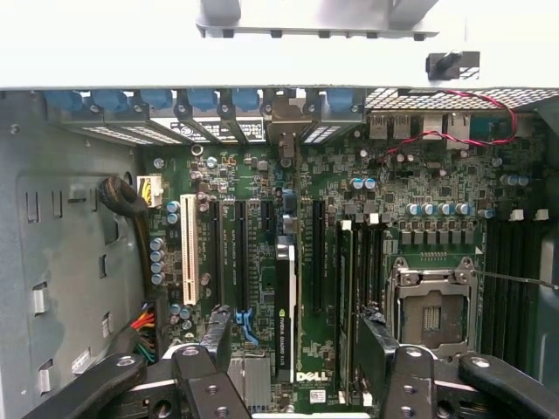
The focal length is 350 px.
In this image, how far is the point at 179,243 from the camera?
0.275 m

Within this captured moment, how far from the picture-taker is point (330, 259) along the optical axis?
0.914 feet

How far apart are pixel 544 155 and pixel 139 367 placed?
325 millimetres

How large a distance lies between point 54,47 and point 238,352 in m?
0.244

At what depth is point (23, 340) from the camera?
14.7cm

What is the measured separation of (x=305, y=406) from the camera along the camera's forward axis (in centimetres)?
29.1

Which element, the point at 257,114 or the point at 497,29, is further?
the point at 497,29

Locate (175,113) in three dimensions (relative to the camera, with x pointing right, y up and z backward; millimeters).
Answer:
(-49, 47, -162)

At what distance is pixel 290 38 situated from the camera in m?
0.119

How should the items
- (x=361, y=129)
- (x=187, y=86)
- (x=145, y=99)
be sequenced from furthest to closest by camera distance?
(x=361, y=129) → (x=145, y=99) → (x=187, y=86)

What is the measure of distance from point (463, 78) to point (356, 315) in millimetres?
204

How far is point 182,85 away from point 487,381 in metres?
0.127

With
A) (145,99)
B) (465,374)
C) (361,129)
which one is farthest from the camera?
(361,129)

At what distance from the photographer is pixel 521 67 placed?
0.122 meters

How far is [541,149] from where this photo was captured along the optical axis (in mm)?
275

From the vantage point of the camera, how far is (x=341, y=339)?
0.273 m

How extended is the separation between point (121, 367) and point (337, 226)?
8.23 inches

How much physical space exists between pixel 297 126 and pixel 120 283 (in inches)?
6.57

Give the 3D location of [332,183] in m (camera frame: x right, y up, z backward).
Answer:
(0.043, 0.024, -0.274)

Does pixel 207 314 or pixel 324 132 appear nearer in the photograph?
pixel 324 132

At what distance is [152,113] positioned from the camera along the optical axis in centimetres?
16.2

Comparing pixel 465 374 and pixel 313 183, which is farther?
pixel 313 183

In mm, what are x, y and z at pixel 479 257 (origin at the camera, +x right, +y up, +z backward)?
(166, -37, -282)
